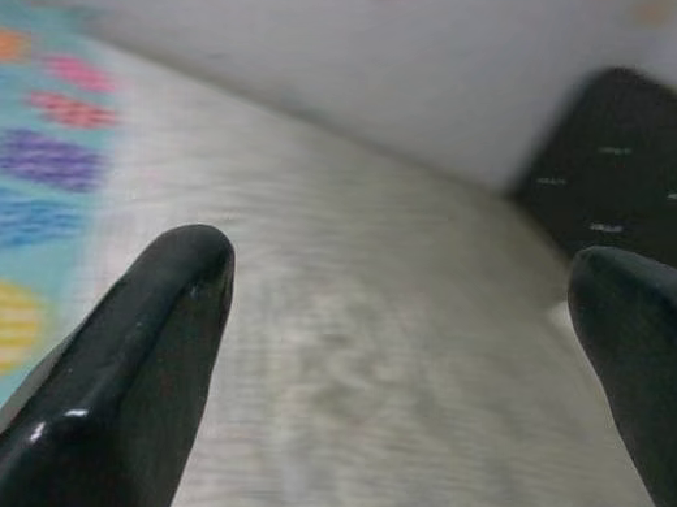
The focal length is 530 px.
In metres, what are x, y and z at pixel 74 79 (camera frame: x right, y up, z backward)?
(-0.476, 0.316, -0.973)

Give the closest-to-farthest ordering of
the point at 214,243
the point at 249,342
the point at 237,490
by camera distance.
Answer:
the point at 214,243, the point at 237,490, the point at 249,342

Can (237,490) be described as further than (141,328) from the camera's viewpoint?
Yes

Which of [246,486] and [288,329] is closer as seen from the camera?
[246,486]

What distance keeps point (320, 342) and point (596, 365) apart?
0.627 m

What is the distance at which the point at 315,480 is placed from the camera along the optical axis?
53.4cm

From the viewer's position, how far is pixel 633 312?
79 millimetres

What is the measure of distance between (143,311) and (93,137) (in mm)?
886

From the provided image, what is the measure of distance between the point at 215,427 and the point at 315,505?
0.399ft

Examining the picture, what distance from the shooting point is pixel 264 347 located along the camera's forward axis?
2.145 ft

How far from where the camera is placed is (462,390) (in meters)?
0.767

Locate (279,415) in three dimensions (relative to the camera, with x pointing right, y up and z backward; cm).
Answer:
(-6.2, -17.3, -58.0)

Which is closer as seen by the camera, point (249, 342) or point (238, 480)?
point (238, 480)

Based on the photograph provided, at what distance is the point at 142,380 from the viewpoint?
0.066 meters

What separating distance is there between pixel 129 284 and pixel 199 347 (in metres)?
0.016

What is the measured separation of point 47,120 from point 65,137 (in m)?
0.046

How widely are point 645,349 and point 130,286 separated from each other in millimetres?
75

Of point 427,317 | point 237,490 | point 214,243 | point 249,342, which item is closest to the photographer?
point 214,243

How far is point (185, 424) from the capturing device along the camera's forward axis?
84mm

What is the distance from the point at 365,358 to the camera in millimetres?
724

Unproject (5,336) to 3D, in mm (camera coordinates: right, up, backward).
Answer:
(-305, -75, -510)

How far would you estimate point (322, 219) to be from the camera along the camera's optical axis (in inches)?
39.29

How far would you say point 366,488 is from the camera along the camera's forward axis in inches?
21.82
